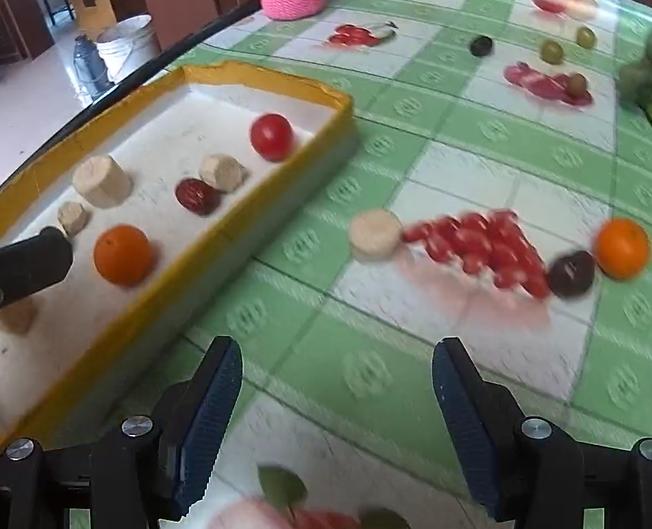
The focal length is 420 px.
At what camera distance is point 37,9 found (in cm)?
247.8

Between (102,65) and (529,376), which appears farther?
(102,65)

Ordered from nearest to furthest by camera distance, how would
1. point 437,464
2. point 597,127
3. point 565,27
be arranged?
point 437,464, point 597,127, point 565,27

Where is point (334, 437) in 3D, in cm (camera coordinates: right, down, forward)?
(0.3, 7.6, 17.4)

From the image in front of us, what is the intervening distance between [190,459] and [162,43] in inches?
75.12

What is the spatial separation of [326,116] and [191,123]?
0.123m

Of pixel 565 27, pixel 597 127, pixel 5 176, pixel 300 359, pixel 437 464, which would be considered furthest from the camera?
pixel 5 176

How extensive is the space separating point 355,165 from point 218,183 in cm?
8.9

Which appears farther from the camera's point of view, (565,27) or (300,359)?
(565,27)

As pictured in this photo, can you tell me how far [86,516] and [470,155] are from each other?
315 millimetres

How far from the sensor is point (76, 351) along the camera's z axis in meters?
0.206

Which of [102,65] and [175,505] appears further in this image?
[102,65]

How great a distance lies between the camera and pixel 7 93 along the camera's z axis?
7.560 feet

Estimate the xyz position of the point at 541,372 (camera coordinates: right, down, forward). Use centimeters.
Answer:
(10.3, 5.4, 17.9)

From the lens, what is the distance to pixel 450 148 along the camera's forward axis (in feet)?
0.892

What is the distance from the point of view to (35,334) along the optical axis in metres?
0.214

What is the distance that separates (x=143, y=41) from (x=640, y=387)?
1.983 meters

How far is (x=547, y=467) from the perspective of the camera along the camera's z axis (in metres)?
0.063

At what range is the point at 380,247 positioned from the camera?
0.213 m

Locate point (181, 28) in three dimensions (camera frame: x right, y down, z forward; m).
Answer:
(-0.593, -0.945, 1.430)

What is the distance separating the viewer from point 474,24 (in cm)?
39.2

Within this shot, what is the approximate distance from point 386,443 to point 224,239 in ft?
0.392

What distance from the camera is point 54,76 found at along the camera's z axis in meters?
2.276
